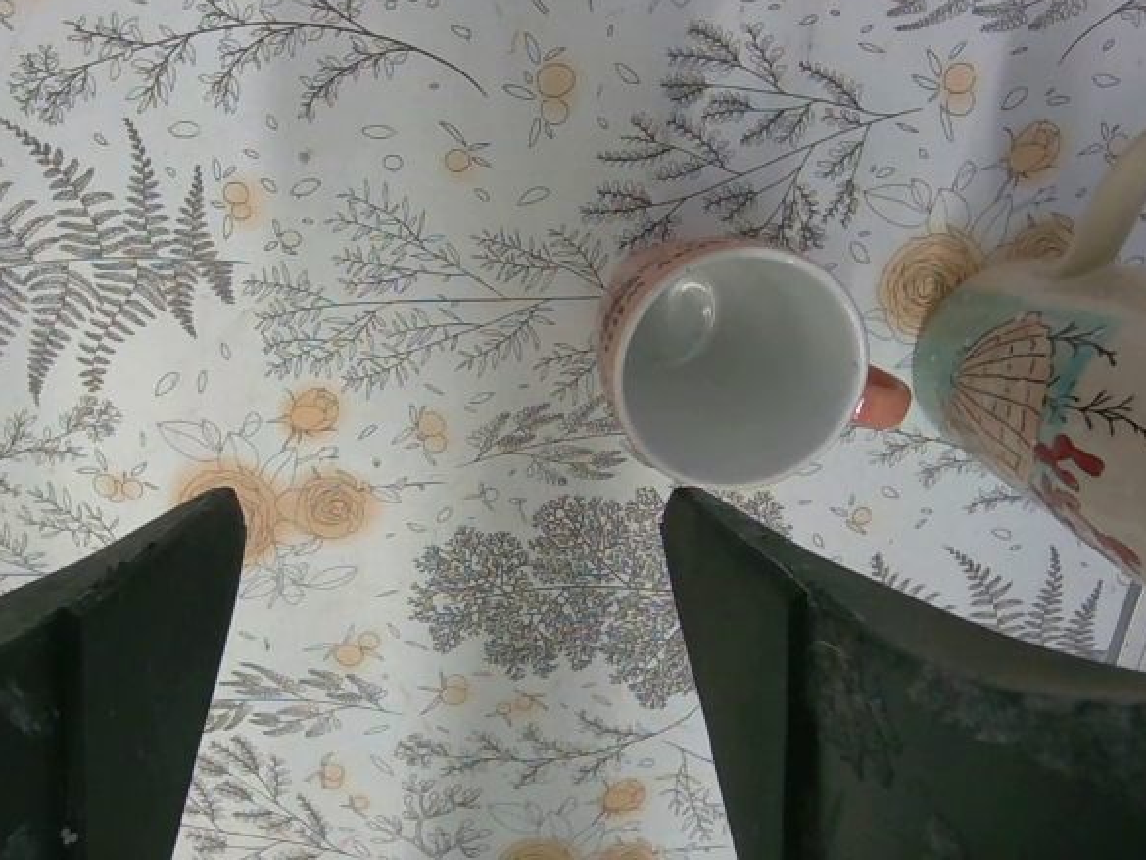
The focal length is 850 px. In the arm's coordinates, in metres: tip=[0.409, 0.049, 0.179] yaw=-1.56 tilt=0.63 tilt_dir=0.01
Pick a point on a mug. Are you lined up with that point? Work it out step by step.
Mug: at (733, 351)
Going straight down, the gripper lands at: (455, 337)
Error right in the image ≈ 0.097 m
Error up in the image ≈ -0.001 m
Image right, in the arm's axes = (cos(yaw), sin(yaw)) = (cos(-1.56), sin(-1.56)) = (0.011, -1.000)
Image up, in the arm's axes = (-sin(yaw), cos(yaw)) = (1.000, 0.011)
Move = error right × image right + error up × image up = 0.097 × (0.011, -1.000) + (-0.001) × (1.000, 0.011) = (0.000, -0.097) m
Goal = tip + move = (0.409, 0.049) + (0.000, -0.097) = (0.409, -0.048) m
Length of the move = √(0.000² + (-0.097)²) = 0.097 m
Lined up (within 0.02 m)? 0.097 ≥ 0.02, so no
